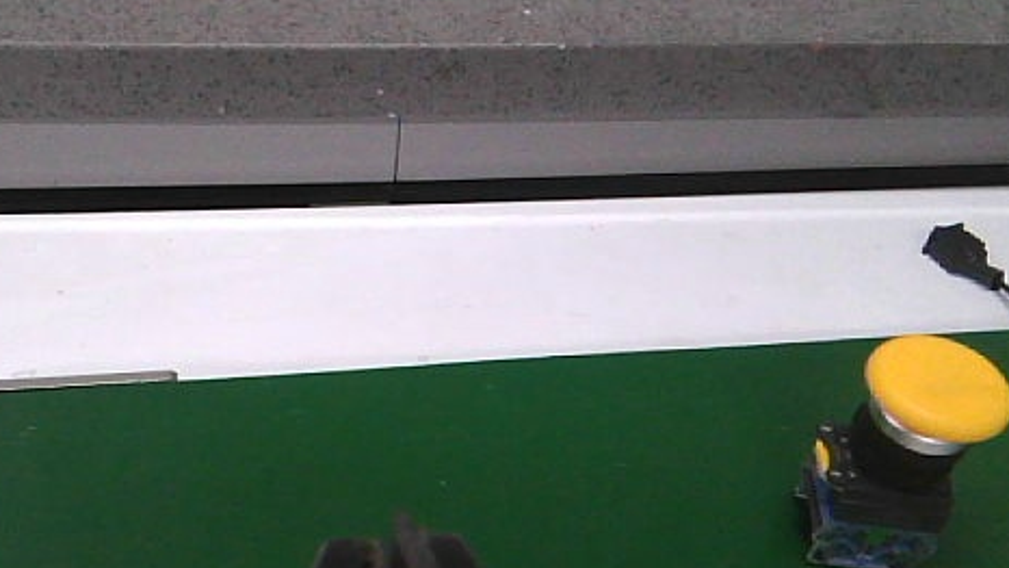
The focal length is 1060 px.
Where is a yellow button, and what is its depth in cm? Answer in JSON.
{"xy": [942, 391], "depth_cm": 29.7}
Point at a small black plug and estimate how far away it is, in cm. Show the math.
Pixel: (953, 248)
Edge pixels: (932, 230), (1001, 285)
Apparent size = sqrt((1001 - 932)**2 + (285 - 230)**2) = 88 px
Actual size ~ 4.3 cm
Depth = focal length * actual size / apparent size = 1060 * 4.3 / 88 = 51.8 cm
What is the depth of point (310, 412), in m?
0.38
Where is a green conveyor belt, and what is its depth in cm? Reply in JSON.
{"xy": [130, 530], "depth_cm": 33.9}
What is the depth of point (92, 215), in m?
0.56
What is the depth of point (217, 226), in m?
0.55
